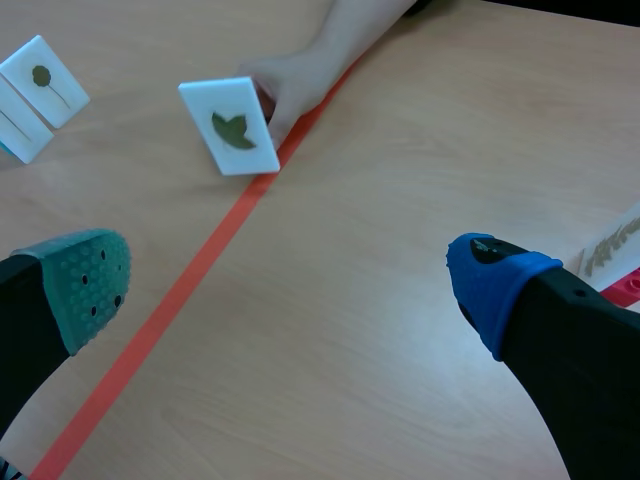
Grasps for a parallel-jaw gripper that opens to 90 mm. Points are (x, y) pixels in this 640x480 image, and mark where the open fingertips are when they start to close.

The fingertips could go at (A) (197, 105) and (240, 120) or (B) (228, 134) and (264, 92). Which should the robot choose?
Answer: B

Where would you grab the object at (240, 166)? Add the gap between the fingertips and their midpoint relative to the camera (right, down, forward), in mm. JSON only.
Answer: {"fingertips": [[180, 116], [270, 112]], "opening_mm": 77, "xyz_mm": [-84, -103, 325]}

